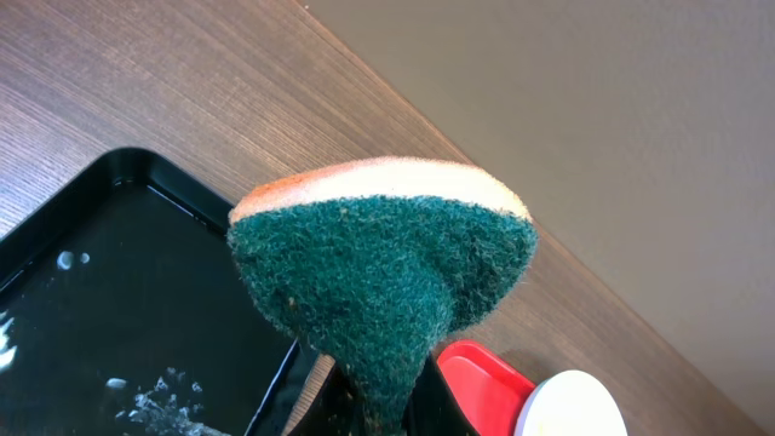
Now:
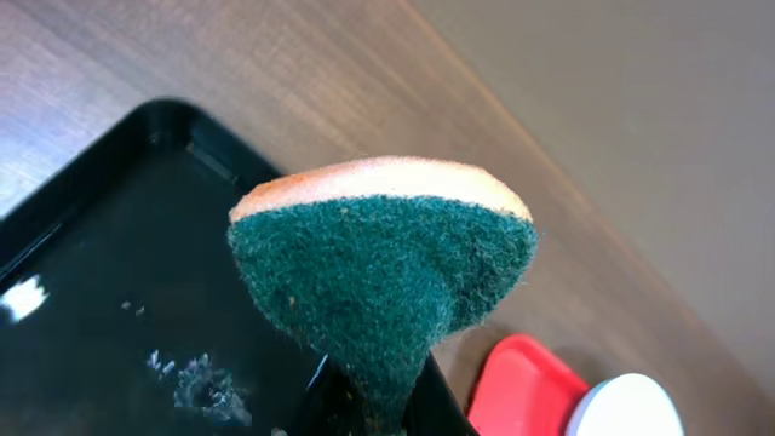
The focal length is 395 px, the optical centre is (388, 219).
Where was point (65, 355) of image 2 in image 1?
[36, 379]
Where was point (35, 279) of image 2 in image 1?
[8, 312]
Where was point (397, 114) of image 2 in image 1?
[343, 148]
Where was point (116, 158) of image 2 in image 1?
[83, 200]
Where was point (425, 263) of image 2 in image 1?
on the gripper
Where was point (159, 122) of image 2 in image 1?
[121, 168]
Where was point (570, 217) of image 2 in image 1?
hidden
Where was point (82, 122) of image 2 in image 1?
[52, 170]
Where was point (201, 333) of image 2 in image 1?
[164, 353]
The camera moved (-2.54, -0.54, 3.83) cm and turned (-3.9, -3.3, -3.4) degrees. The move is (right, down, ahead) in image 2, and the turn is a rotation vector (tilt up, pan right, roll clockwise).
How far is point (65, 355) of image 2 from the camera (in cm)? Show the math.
Match in image 1: (36, 379)
Lens distortion: small
Without the rotation = (36, 379) rotated by (3.9, 3.3, 3.4) degrees = (75, 323)
Disparity in y = 323 - 355 = -32 px
Pixels from centre = 323 - 219 = 104 px
Depth = (focal length * move down - pixels from centre * move ahead) / disparity = (395 * (-0.54) - 104 * 3.83) / (-32) = (-213.3 - 398.32) / (-32) = -611.62 / (-32) = 19.1 cm
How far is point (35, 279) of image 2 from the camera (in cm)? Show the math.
Match in image 1: (8, 312)
Lens distortion: small
Without the rotation = (8, 312) rotated by (3.9, 3.3, 3.4) degrees = (50, 260)
Disparity in y = 260 - 279 = -19 px
Pixels from centre = 260 - 219 = 41 px
Depth = (focal length * move down - pixels from centre * move ahead) / disparity = (395 * (-0.54) - 41 * 3.83) / (-19) = (-213.3 - 157.03) / (-19) = -370.33 / (-19) = 19.5 cm
